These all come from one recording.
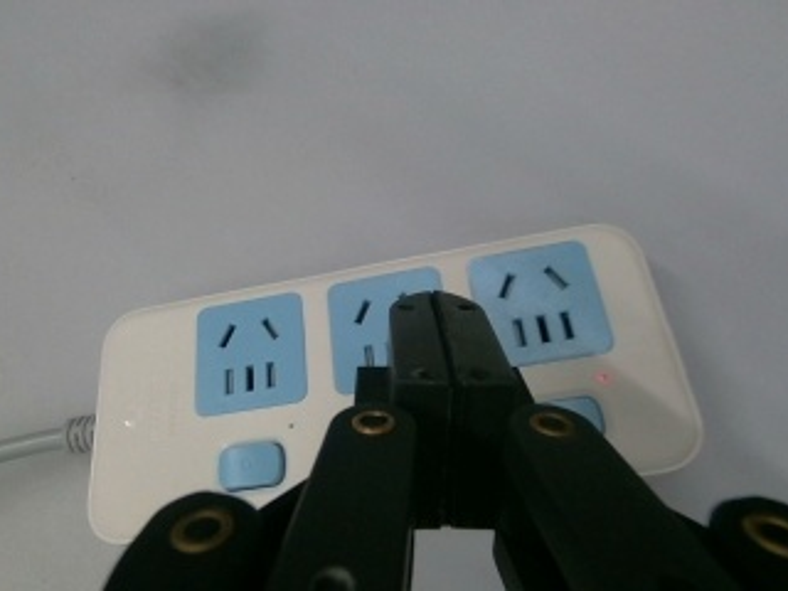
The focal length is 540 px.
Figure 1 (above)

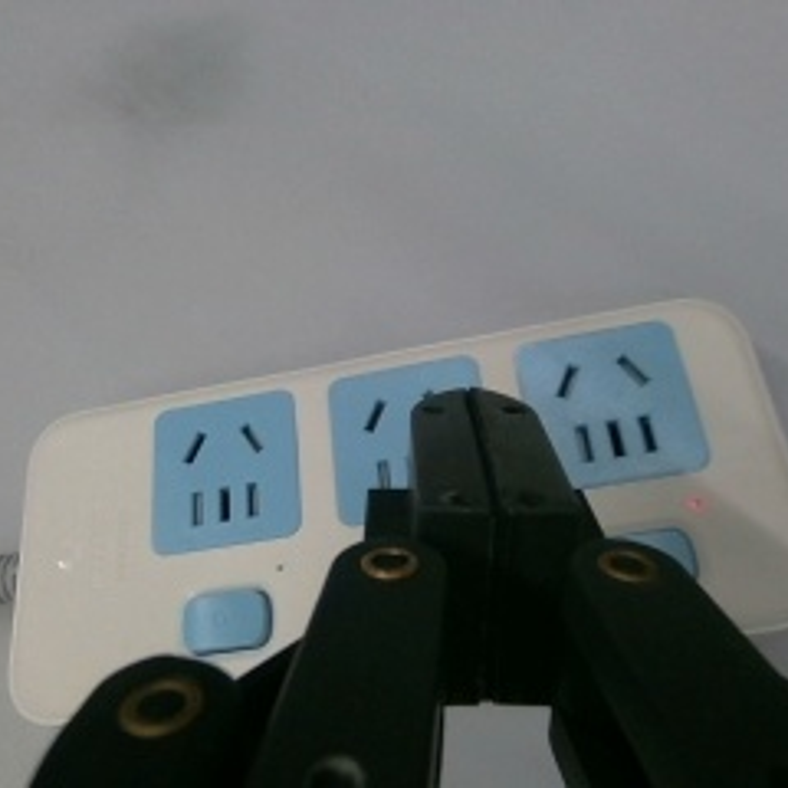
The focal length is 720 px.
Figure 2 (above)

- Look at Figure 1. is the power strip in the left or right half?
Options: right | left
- left
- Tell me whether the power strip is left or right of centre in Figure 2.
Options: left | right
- left
